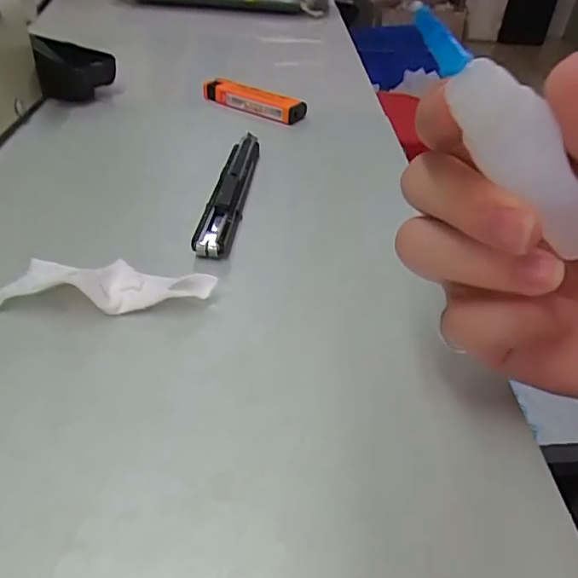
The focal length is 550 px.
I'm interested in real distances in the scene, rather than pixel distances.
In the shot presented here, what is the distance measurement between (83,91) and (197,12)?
0.30 metres

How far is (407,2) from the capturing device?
240.0 cm

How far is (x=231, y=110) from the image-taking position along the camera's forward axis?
0.40 meters

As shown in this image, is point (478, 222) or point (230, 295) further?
point (230, 295)

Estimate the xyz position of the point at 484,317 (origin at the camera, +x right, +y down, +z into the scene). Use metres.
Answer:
(0.058, 0.008, 0.162)

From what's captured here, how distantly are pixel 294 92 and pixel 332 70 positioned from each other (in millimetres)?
92

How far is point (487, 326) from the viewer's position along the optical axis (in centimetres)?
16.3

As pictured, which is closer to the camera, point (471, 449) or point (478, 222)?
point (478, 222)

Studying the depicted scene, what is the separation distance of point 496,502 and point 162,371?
12.0 centimetres

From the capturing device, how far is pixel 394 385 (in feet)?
0.66

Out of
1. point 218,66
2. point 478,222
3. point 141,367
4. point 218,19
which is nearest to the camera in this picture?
point 478,222

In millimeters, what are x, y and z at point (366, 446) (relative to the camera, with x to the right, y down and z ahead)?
(26, 52, 183)

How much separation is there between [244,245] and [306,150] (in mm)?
106

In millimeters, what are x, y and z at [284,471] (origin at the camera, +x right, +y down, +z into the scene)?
(-1, 56, 170)

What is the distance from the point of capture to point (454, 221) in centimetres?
15.7

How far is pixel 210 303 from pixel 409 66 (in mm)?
1422

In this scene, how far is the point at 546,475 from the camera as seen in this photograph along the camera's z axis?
0.17 metres

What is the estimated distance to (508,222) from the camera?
14.1cm

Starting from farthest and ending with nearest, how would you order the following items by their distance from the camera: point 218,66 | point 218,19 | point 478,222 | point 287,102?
point 218,66, point 218,19, point 287,102, point 478,222

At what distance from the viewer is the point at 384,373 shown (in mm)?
204

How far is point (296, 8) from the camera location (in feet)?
2.05

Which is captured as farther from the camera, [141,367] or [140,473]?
[141,367]

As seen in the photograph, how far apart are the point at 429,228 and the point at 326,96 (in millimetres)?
655
